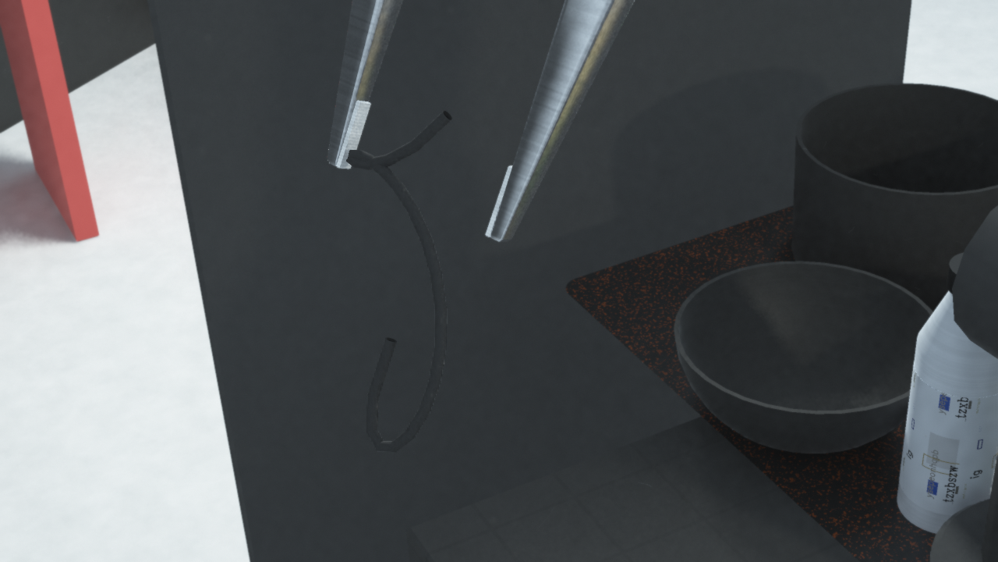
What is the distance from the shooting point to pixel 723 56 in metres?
1.289

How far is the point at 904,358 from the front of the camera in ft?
3.114

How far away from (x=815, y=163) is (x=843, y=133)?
119mm

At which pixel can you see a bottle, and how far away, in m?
[948, 421], 0.814 m

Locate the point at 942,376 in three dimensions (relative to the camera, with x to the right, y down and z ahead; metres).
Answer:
(0.236, 0.051, 0.803)

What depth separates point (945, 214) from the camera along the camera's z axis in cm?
99.6

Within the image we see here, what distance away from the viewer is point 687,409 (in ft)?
4.845

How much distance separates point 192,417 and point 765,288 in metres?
1.691

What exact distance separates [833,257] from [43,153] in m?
2.359

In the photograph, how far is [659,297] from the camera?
42.22 inches

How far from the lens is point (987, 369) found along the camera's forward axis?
0.793 m

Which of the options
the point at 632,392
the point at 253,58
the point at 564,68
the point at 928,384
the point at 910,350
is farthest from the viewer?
the point at 632,392

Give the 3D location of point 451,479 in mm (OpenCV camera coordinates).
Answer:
(-43, 180, 1370)

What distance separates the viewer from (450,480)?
4.494 ft

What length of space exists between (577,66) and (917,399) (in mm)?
458

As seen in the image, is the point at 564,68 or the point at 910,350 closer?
the point at 564,68

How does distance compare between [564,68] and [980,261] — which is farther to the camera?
[980,261]

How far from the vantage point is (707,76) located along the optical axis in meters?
1.291
